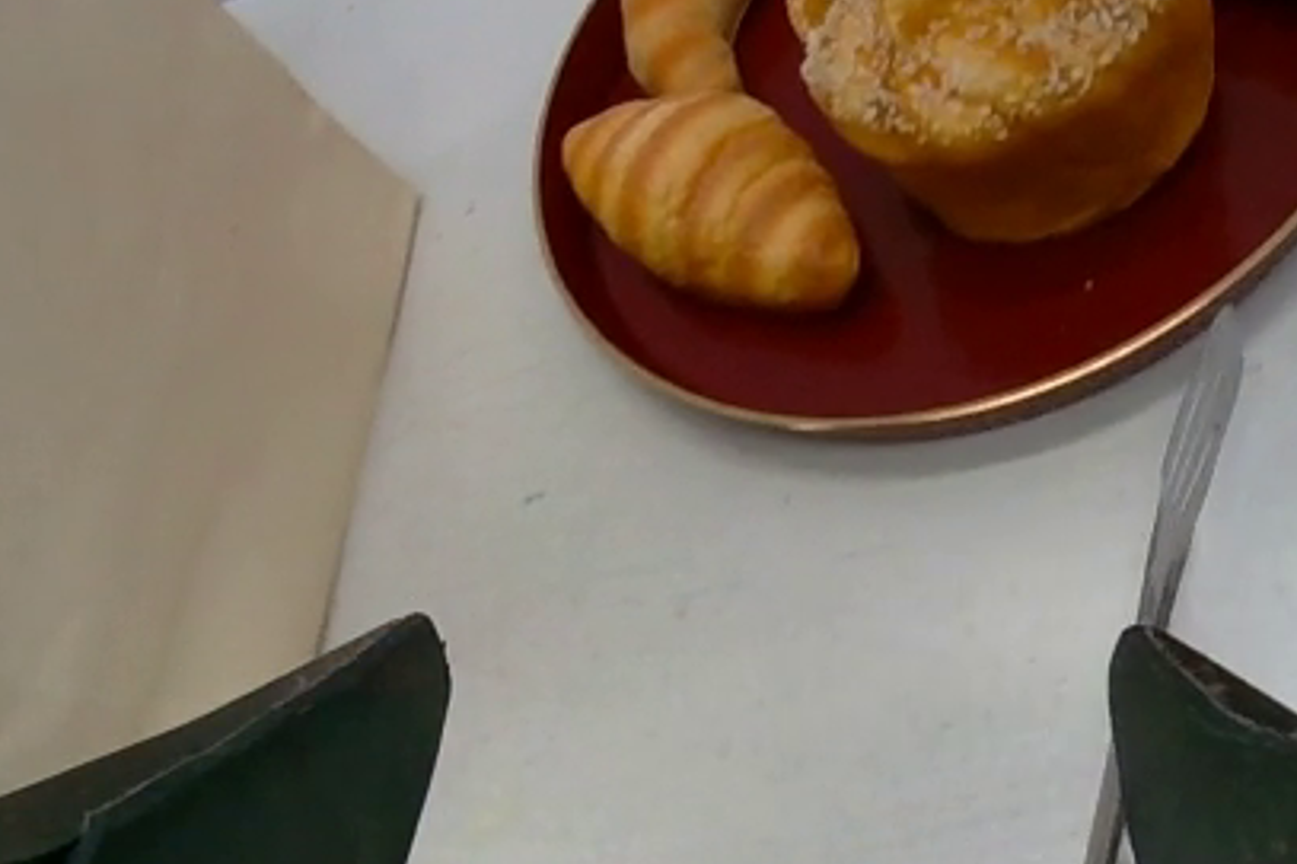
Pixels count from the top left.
If the robot picked up the bread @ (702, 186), it would carry it to the dark red plate @ (957, 336) by moving it to the right in the frame.
For the dark red plate @ (957, 336) versus the bread in the camera frame, the vertical direction is down.
